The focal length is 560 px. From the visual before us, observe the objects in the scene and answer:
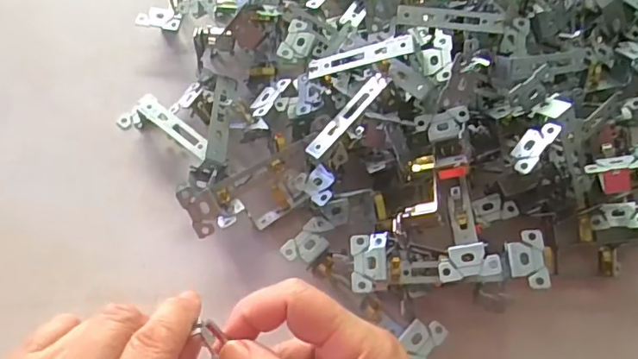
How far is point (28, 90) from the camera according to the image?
414mm

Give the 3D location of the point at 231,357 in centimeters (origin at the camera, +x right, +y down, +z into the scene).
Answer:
(-4.1, 8.3, 26.0)

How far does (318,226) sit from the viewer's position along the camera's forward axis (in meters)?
0.349

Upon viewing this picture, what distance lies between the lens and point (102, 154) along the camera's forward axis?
395 mm

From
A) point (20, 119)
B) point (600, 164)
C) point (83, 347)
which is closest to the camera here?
point (83, 347)

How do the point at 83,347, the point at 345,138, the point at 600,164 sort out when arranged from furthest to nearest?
the point at 345,138 → the point at 600,164 → the point at 83,347

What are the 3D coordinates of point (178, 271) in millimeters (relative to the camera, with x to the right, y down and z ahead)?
(-89, 58, 354)

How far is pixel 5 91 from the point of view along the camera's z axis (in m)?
0.412

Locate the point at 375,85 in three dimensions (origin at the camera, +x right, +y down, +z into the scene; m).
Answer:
(0.035, -0.058, 0.349)

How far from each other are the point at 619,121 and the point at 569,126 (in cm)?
9.4

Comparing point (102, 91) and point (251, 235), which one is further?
point (102, 91)

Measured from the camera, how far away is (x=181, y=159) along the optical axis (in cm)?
39.5

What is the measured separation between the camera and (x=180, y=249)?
36.2 centimetres

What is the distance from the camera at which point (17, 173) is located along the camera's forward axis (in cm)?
38.2

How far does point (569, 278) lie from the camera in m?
0.365

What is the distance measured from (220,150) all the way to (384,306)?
0.473 ft

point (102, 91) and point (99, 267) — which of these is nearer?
point (99, 267)

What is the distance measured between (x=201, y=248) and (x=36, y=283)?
0.335 ft

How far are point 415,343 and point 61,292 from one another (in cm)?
21.7

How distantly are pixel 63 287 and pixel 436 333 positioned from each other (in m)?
0.229

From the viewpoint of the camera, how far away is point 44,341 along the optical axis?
0.856 ft

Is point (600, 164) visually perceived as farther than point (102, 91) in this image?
No

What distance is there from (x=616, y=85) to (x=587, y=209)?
10.0cm
